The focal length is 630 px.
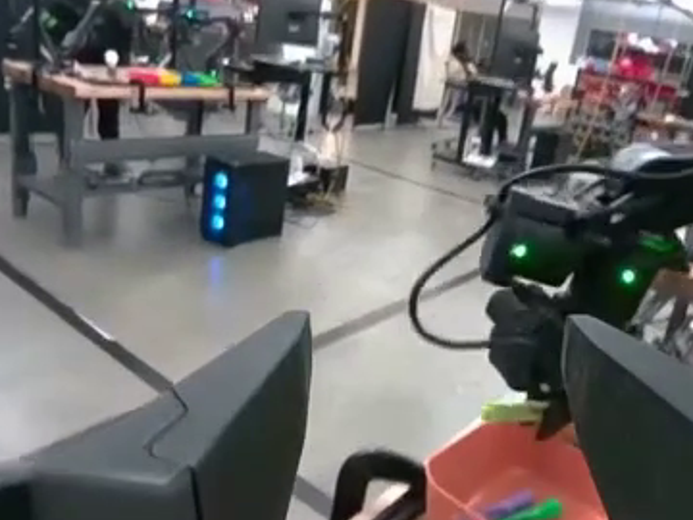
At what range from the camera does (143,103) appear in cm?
346.1

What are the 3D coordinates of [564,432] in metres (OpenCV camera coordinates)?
(0.238, 0.187, 0.666)

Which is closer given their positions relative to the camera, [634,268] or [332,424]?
[634,268]

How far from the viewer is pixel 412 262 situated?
13.031ft

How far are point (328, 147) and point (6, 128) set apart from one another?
2553 millimetres

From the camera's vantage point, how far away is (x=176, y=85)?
138.55 inches

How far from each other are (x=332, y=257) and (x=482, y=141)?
2.978 meters

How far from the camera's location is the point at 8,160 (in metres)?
4.814

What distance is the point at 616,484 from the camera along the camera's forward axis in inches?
3.42

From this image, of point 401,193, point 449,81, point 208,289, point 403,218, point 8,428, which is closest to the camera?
point 8,428

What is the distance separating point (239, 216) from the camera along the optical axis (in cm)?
384.7

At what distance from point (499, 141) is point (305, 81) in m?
2.213

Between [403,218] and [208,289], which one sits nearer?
[208,289]

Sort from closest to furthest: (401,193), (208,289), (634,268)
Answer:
1. (634,268)
2. (208,289)
3. (401,193)

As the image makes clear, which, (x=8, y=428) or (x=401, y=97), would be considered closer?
(x=8, y=428)

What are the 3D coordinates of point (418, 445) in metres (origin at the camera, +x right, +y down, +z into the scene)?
(0.258, 0.652, 2.203)

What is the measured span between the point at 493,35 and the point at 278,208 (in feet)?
10.444

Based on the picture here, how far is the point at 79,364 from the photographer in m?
2.429

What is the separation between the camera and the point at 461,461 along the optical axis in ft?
2.012

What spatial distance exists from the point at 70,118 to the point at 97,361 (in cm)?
148.4

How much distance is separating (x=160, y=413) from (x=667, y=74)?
6.323 meters

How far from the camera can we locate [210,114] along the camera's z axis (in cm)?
433.8

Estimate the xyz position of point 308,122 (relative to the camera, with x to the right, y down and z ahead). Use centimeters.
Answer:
(-32.7, -123.5, 559.2)
